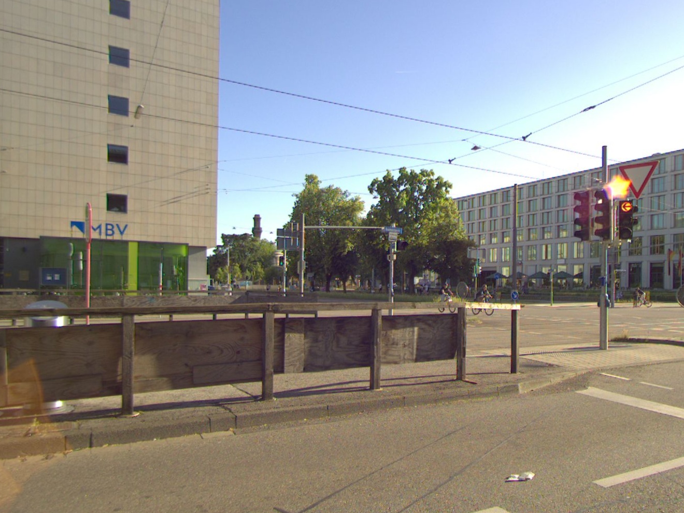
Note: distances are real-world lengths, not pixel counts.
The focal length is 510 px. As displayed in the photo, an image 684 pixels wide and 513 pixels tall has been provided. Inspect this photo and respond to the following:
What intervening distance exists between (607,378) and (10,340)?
25.6ft

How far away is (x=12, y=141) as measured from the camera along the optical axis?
113 feet

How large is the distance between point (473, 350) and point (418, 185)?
187 feet

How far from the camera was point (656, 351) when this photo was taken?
1033 cm

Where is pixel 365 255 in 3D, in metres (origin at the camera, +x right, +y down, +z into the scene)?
(3.49, -0.08, 72.82)

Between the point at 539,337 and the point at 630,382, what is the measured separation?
622 cm

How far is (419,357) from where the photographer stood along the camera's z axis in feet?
22.3

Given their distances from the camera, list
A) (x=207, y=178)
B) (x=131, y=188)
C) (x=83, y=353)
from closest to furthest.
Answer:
(x=83, y=353) → (x=131, y=188) → (x=207, y=178)

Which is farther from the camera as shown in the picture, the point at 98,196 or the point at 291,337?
the point at 98,196

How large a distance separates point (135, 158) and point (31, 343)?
3570 cm

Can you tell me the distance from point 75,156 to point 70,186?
6.50 feet

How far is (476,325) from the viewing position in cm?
1692

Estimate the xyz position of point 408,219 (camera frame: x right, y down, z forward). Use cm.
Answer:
(859, -455, 6561)

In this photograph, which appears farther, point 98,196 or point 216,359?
point 98,196

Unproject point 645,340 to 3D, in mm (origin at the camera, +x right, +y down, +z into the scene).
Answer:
(7342, 1946, 11822)

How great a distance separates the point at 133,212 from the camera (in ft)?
123

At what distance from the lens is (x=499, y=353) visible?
9749 mm

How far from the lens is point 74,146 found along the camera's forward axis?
3594cm

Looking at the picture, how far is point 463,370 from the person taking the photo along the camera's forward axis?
7712mm

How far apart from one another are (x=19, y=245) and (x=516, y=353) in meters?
34.8

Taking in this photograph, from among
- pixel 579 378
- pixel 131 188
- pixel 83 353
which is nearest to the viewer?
pixel 83 353

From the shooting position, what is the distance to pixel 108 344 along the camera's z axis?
201 inches

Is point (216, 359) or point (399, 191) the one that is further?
point (399, 191)
